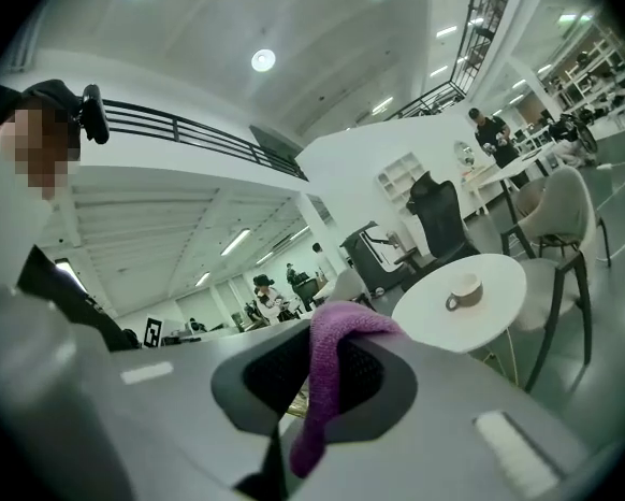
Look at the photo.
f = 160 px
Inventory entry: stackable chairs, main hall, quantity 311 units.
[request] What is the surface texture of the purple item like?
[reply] It looks soft and fuzzy, like terry towelling.
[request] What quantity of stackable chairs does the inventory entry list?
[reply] The entry lists 311 units.
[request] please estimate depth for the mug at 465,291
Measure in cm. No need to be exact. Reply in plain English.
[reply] Looking through the camera, the mug at 465,291 is about 37 cm away.
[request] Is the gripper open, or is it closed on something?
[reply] The gripper looks closed on the purple cloth.
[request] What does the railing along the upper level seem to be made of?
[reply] Dark painted metal
